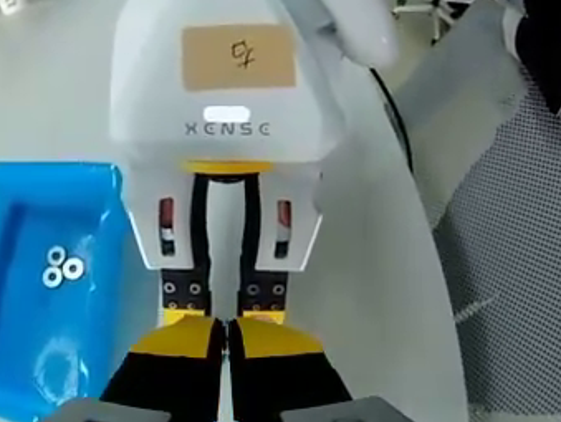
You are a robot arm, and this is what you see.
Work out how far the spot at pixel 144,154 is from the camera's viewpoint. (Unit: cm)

roughly 7.8 cm

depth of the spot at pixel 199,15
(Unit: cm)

roughly 6.9 cm

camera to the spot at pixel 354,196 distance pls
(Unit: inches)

roughly 11.2 in

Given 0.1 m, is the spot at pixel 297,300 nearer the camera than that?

nope

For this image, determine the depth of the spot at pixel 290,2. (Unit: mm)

roughly 78 mm

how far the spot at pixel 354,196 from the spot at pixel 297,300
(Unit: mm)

roughly 101 mm

